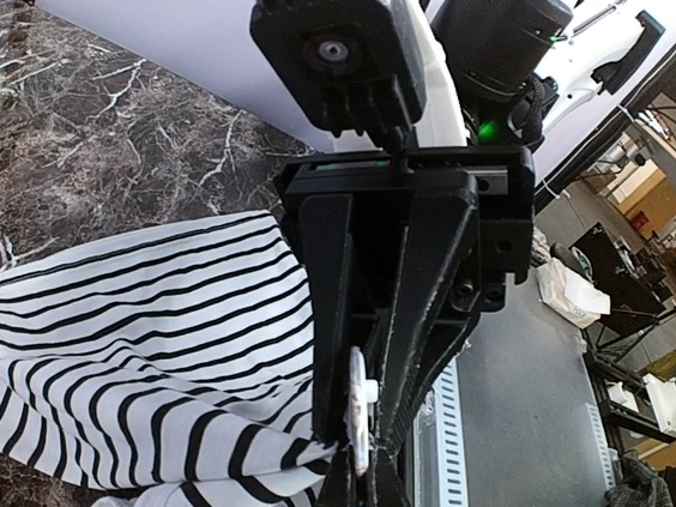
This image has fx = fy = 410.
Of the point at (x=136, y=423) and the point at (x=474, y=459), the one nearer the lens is the point at (x=136, y=423).
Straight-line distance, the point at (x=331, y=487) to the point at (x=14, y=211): 0.351 m.
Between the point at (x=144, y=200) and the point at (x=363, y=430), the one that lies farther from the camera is the point at (x=144, y=200).
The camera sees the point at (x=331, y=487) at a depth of 0.076 m.
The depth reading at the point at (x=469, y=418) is 0.423 m.
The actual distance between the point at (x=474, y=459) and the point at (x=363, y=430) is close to 0.373 m.
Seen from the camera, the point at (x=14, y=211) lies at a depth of 0.276 m.
